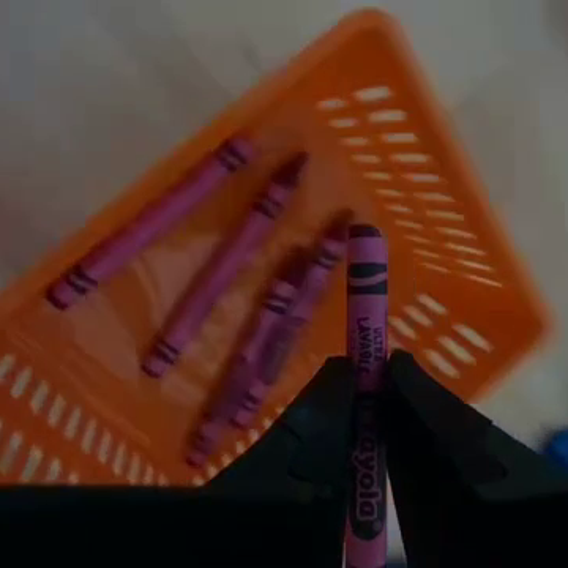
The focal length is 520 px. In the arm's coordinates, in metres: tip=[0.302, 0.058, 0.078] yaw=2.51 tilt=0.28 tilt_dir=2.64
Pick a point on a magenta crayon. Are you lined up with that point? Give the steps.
Magenta crayon: at (363, 316)
Going straight down, the gripper lands at: (283, 265)
Offset right in the picture ≈ -0.004 m
Offset up in the picture ≈ 0.017 m, after correcting for the viewing angle (in raw pixels, the point is below the landing spot)
Picture right, in the arm's axes = (cos(yaw), sin(yaw)) = (cos(2.51), sin(2.51)) = (-0.807, 0.590)
Picture up, in the arm's axes = (-sin(yaw), cos(yaw)) = (-0.590, -0.807)
Move = offset right × picture right + offset up × picture up = -0.004 × (-0.807, 0.590) + 0.017 × (-0.590, -0.807) = (-0.007, -0.016) m
Target = tip + move = (0.302, 0.058) + (-0.007, -0.016) = (0.295, 0.042) m
Length of the move = √((-0.007)² + (-0.016)²) = 0.017 m
Lined up (within 0.02 m)? 0.017 < 0.02, so yes
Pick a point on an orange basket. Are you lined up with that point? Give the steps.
Orange basket: at (439, 174)
Going straight down, the gripper lands at: (283, 265)
Offset right in the picture ≈ 0.035 m
Offset up in the picture ≈ 0.037 m
Picture right, in the arm's axes = (cos(yaw), sin(yaw)) = (cos(2.51), sin(2.51)) = (-0.807, 0.590)
Picture up, in the arm's axes = (-sin(yaw), cos(yaw)) = (-0.590, -0.807)
Move = offset right × picture right + offset up × picture up = 0.035 × (-0.807, 0.590) + 0.037 × (-0.590, -0.807) = (-0.050, -0.009) m
Target = tip + move = (0.302, 0.058) + (-0.050, -0.009) = (0.252, 0.049) m
Length of the move = √((-0.050)² + (-0.009)²) = 0.051 m
Lined up (within 0.02 m)? 0.051 ≥ 0.02, so no
